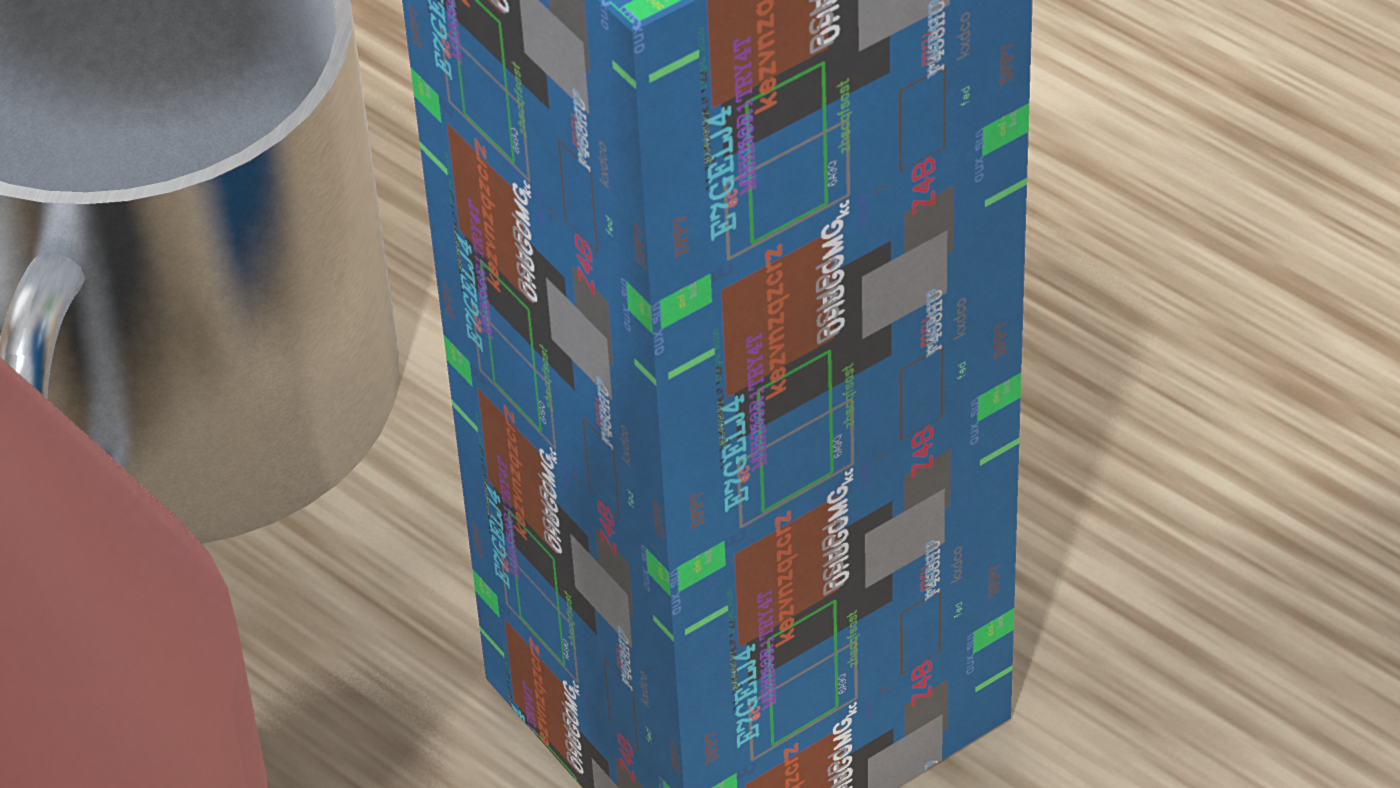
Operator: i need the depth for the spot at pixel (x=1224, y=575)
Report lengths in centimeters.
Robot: 76.4
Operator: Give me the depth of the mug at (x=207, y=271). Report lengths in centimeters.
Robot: 72.8
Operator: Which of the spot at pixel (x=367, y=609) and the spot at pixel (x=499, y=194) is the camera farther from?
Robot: spot at pixel (x=367, y=609)
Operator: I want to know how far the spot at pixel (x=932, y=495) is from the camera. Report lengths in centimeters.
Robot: 67.9
